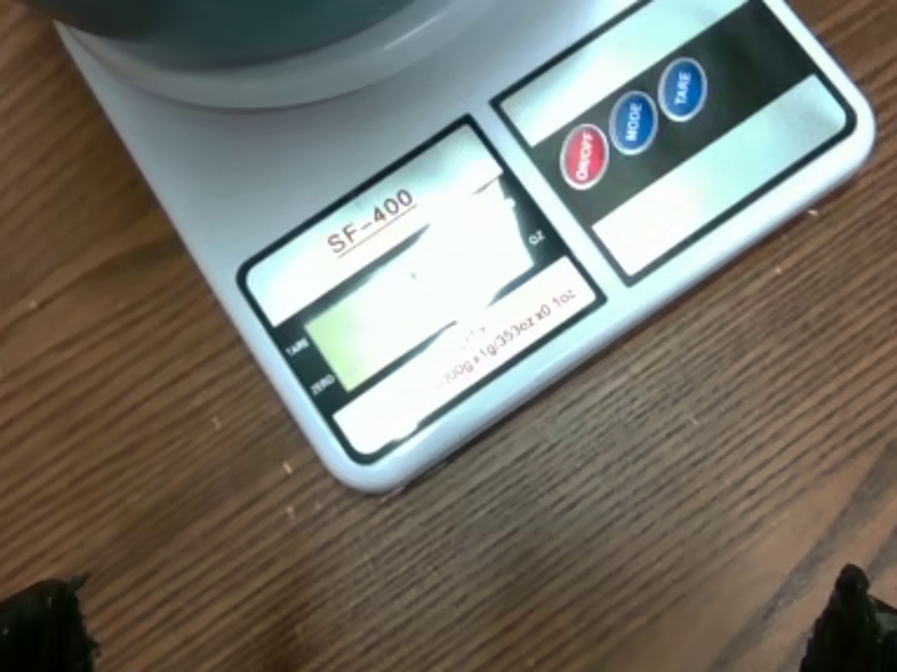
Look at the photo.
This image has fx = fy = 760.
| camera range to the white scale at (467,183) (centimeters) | 17.9 |
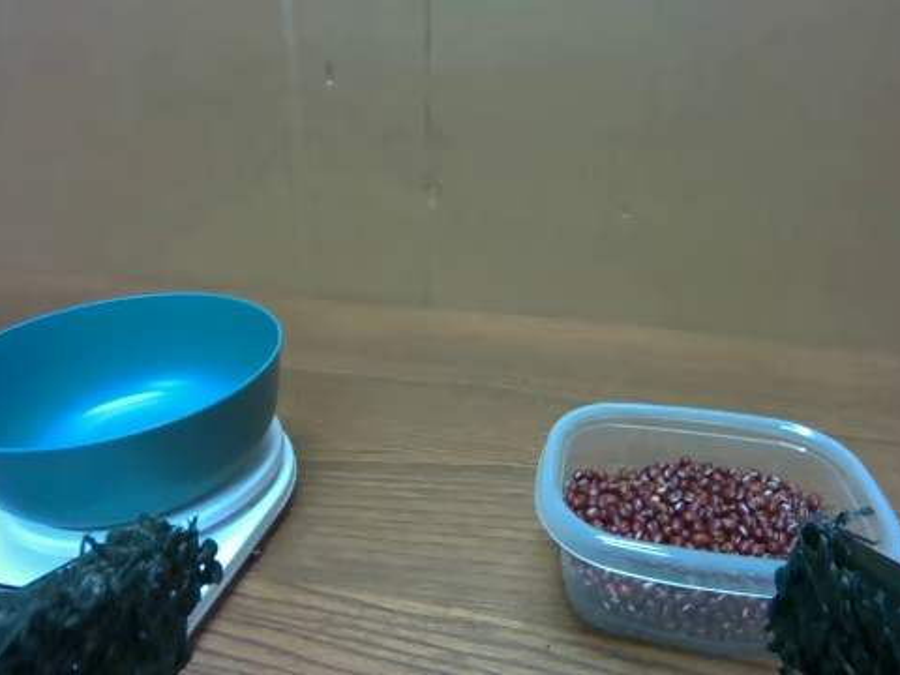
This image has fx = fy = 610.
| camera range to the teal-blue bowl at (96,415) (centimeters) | 36.8 |
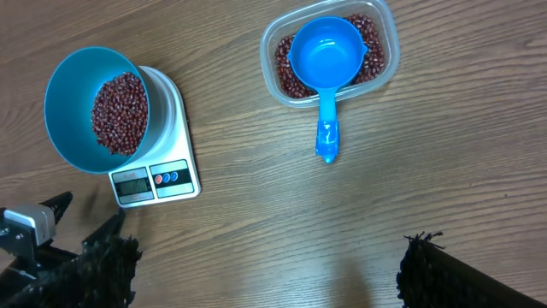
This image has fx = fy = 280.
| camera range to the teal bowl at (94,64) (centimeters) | 39.5 |
